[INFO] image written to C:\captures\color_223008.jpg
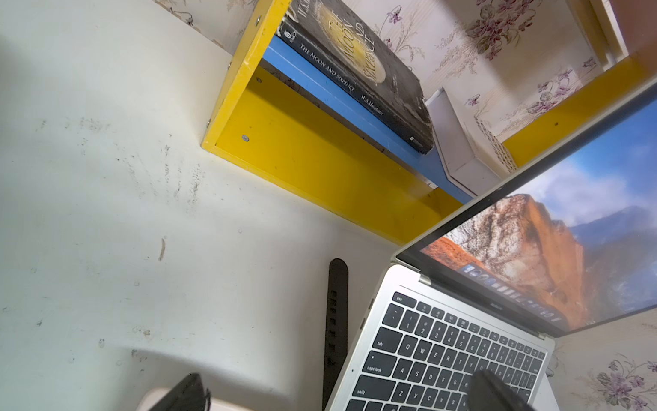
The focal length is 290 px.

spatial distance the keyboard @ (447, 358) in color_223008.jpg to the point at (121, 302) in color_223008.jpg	10.9 in.
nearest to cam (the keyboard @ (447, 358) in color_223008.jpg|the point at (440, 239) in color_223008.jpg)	The point at (440, 239) in color_223008.jpg.
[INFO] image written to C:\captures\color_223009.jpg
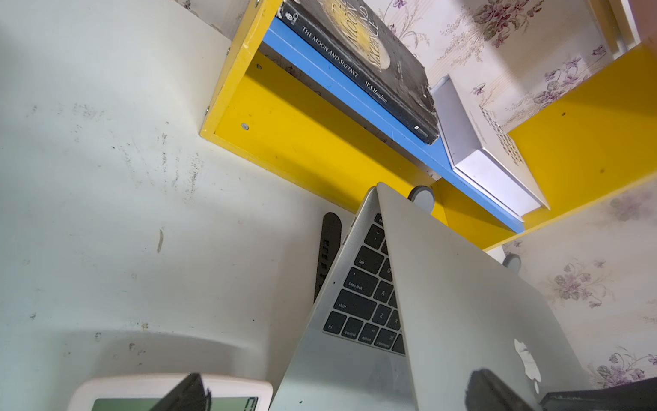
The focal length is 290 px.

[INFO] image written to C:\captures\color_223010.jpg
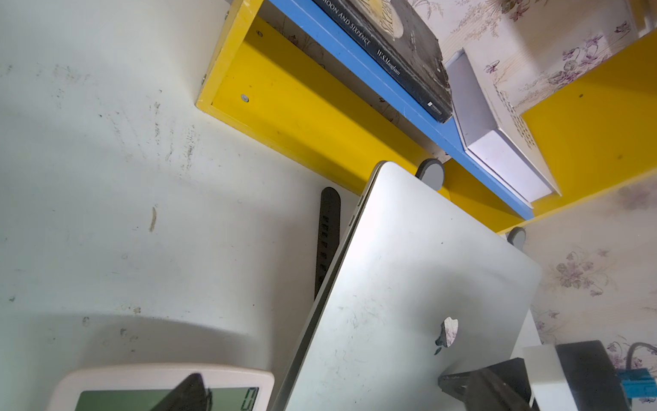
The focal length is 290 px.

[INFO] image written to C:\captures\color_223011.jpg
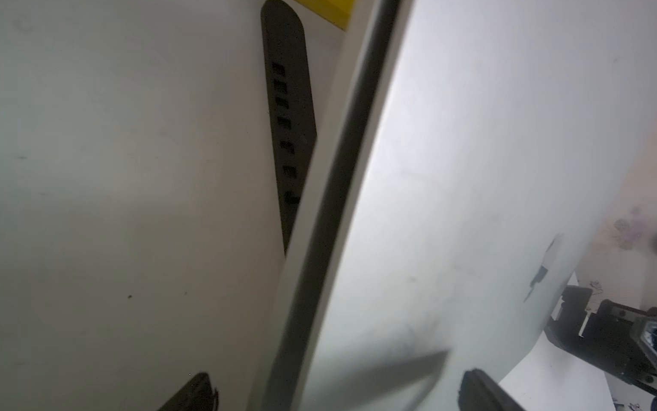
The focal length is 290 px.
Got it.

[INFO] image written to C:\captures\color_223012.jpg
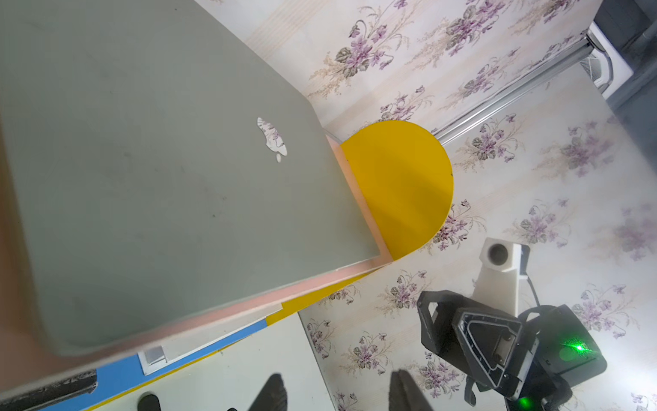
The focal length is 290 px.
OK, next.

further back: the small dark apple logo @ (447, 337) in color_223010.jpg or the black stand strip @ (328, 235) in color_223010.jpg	The black stand strip.
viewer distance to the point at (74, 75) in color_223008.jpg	11.8 in.
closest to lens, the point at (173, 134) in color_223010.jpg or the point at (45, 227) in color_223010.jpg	The point at (45, 227) in color_223010.jpg.
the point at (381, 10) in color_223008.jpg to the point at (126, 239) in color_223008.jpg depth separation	8.5 in.
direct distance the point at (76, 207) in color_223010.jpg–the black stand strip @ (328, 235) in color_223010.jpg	9.0 in.
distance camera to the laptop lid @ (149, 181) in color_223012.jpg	4.7 in.
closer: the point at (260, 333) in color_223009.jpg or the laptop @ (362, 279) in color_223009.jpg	The laptop @ (362, 279) in color_223009.jpg.
